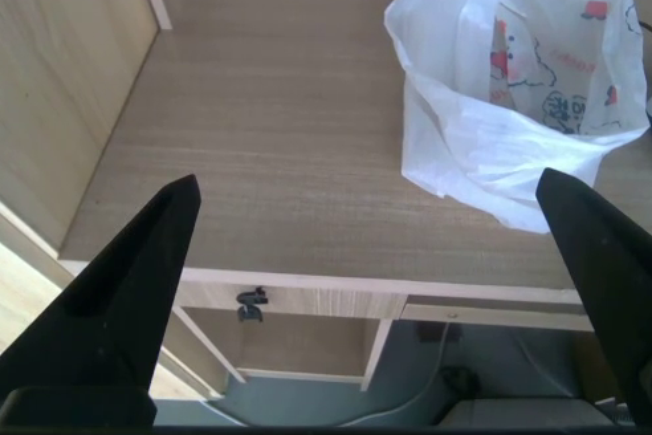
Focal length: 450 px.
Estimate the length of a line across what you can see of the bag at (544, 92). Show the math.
True size ≈ 20.4 cm
Opposite edges: (404, 101), (644, 86)
Apparent size = √((644 - 404)² + (101 - 86)²) = 240 px
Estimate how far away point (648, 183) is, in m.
0.41
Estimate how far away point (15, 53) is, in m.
0.32
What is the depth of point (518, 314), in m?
0.46
